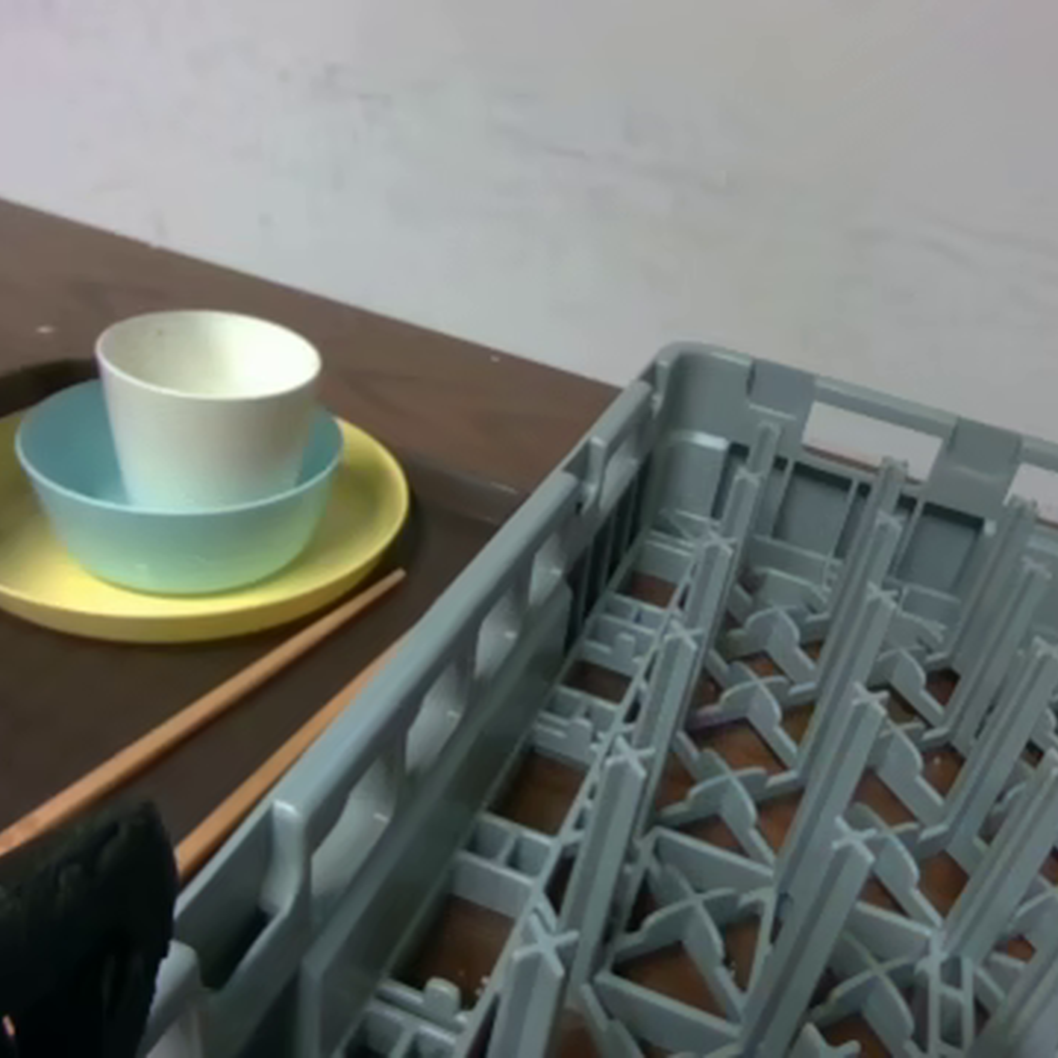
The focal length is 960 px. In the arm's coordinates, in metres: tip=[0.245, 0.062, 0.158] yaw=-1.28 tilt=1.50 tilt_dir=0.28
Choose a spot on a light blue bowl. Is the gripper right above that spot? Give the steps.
Light blue bowl: pixel (171, 553)
Going straight down, the gripper lands: below the image
Error right in the image ≈ -0.149 m
Error up in the image ≈ 0.229 m
Image right, in the arm's axes = (cos(yaw), sin(yaw)) = (cos(-1.28), sin(-1.28)) = (0.287, -0.958)
Image up, in the arm's axes = (-sin(yaw), cos(yaw)) = (0.958, 0.287)
Move = error right * image right + error up * image up = -0.149 * (0.287, -0.958) + 0.229 * (0.958, 0.287) = (0.177, 0.208) m
Target = tip + move = (0.245, 0.062) + (0.177, 0.208) = (0.422, 0.270) m
Length of the move = sqrt(0.177^2 + 0.208^2) = 0.273 m
Lined up (within 0.02 m)? 0.273 >= 0.02, so no
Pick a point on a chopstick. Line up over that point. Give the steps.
Chopstick: pixel (145, 750)
Going straight down, the gripper lands: below the image
Error right in the image ≈ -0.128 m
Error up in the image ≈ 0.158 m
Image right, in the arm's axes = (cos(yaw), sin(yaw)) = (cos(-1.28), sin(-1.28)) = (0.287, -0.958)
Image up, in the arm's axes = (-sin(yaw), cos(yaw)) = (0.958, 0.287)
Move = error right * image right + error up * image up = -0.128 * (0.287, -0.958) + 0.158 * (0.958, 0.287) = (0.115, 0.168) m
Target = tip + move = (0.245, 0.062) + (0.115, 0.168) = (0.360, 0.230) m
Length of the move = sqrt(0.115^2 + 0.168^2) = 0.204 m
Lined up to begin with (within 0.02 m)? 0.204 >= 0.02, so no
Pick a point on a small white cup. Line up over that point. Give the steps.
Small white cup: pixel (210, 371)
Going straight down, the gripper lands: below the image
Error right in the image ≈ -0.153 m
Error up in the image ≈ 0.284 m
Image right, in the arm's axes = (cos(yaw), sin(yaw)) = (cos(-1.28), sin(-1.28)) = (0.287, -0.958)
Image up, in the arm's axes = (-sin(yaw), cos(yaw)) = (0.958, 0.287)
Move = error right * image right + error up * image up = -0.153 * (0.287, -0.958) + 0.284 * (0.958, 0.287) = (0.228, 0.228) m
Target = tip + move = (0.245, 0.062) + (0.228, 0.228) = (0.473, 0.290) m
Length of the move = sqrt(0.228^2 + 0.228^2) = 0.322 m
Lined up to begin with (within 0.02 m)? 0.322 >= 0.02, so no
